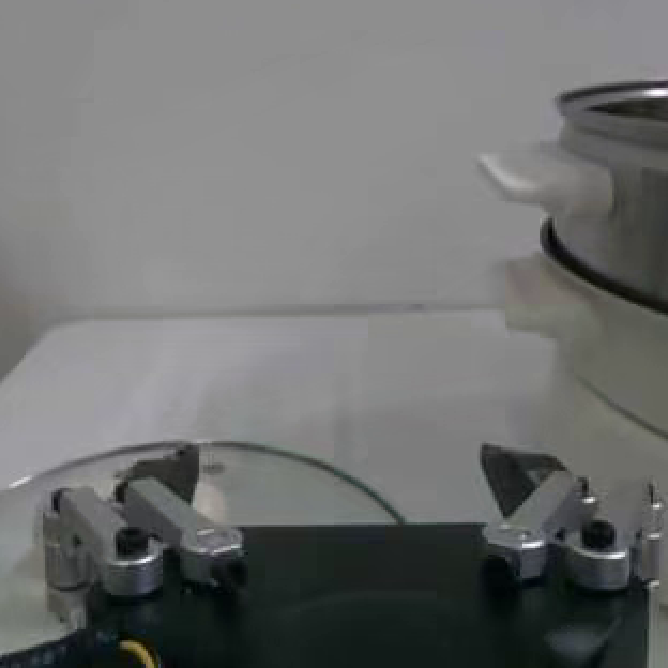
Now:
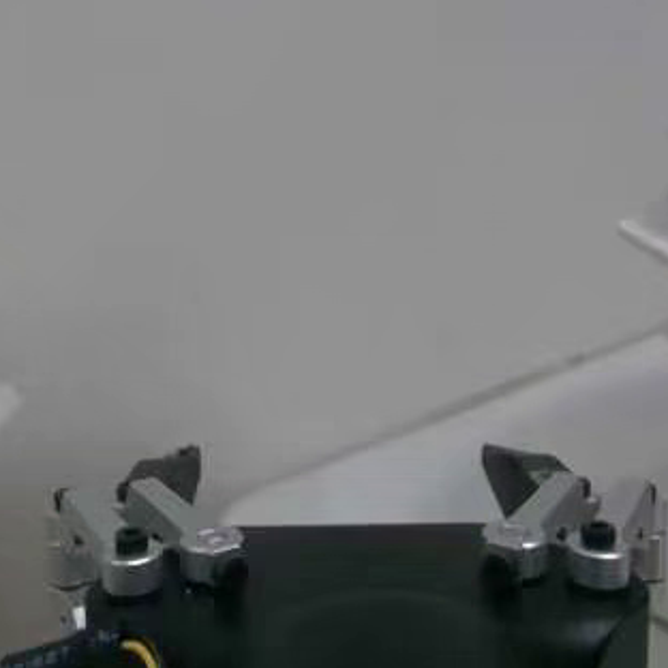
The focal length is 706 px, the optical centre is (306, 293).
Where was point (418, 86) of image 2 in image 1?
out of view
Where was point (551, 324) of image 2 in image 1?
[406, 266]
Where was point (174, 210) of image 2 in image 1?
[102, 19]
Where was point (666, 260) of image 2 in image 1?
[498, 185]
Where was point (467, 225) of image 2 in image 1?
[369, 148]
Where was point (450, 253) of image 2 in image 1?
[344, 167]
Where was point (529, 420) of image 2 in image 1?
[354, 339]
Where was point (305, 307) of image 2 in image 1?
[193, 164]
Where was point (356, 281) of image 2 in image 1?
[250, 159]
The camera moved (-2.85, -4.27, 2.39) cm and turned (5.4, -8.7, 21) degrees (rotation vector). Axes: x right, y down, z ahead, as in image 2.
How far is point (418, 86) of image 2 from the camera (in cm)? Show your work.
Same point in image 1: out of view, so can't triangulate
Estimated depth ~ 57.9 cm
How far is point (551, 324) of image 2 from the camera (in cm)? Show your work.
Same point in image 1: (406, 266)
Lens distortion: small
Without the rotation = (406, 266) rotated by (-5.4, 8.7, -21) degrees = (511, 276)
Parallax in y = 276 - 324 = -48 px
Pixels from centre = 276 - 293 = -17 px
Depth = (focal length * move down - pixels from centre * move ahead) / parallax = (706 * (-4.27) - (-17) * 2.39) / (-48) = (-3014.62 - (-40.63)) / (-48) = -2973.99 / (-48) = 62.0 cm
